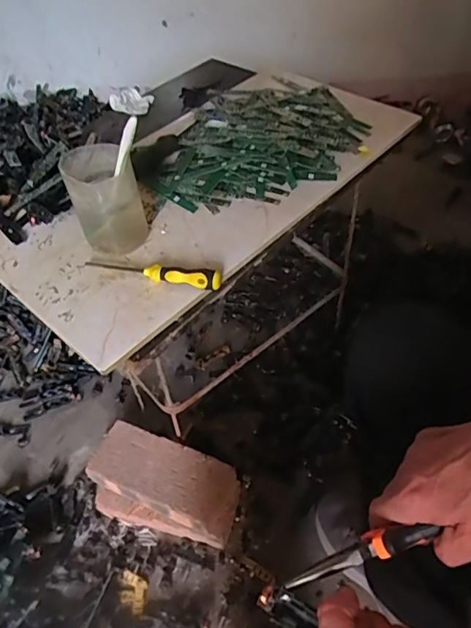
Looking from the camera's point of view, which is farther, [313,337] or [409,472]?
[313,337]

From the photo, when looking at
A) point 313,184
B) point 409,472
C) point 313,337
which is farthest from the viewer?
point 313,337

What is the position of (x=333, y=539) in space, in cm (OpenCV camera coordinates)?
(14.6, 33.4, 73.3)

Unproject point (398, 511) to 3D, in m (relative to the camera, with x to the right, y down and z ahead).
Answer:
(0.117, 0.142, 0.355)

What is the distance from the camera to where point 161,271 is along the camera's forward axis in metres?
0.55

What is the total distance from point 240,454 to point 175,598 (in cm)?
24.9

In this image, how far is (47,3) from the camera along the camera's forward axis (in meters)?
1.45

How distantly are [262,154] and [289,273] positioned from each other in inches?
19.49

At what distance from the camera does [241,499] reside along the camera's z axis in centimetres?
83.8

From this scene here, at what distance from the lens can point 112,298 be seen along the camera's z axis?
0.55m

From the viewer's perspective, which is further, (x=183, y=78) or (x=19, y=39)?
(x=19, y=39)

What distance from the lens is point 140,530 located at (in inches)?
31.74

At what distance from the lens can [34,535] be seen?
0.79 meters

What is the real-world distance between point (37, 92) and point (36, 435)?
1177mm

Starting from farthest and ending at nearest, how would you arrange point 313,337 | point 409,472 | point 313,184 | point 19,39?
1. point 19,39
2. point 313,337
3. point 313,184
4. point 409,472

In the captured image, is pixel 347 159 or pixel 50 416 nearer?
pixel 347 159

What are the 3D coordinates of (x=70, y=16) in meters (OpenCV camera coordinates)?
(-0.491, -0.885, 1.472)

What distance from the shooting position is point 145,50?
4.978ft

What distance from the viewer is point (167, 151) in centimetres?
71.8

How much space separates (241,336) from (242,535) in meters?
0.41

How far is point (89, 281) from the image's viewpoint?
1.860 ft

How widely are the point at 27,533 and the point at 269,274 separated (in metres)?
0.70

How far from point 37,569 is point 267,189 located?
2.161 ft
